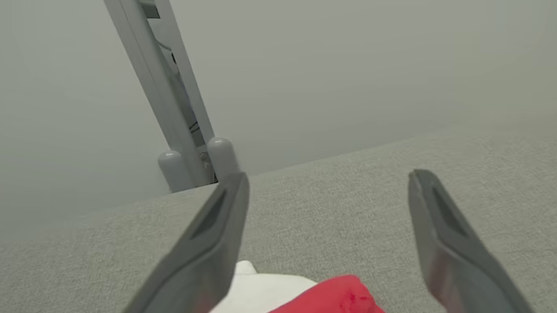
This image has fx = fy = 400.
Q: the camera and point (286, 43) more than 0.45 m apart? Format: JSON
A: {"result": true}
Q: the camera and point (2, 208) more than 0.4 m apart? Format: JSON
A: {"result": true}
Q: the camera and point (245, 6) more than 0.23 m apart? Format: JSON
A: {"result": true}
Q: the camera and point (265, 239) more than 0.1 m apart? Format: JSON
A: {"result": true}
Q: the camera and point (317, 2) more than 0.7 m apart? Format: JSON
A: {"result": false}
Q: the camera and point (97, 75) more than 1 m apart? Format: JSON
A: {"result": false}
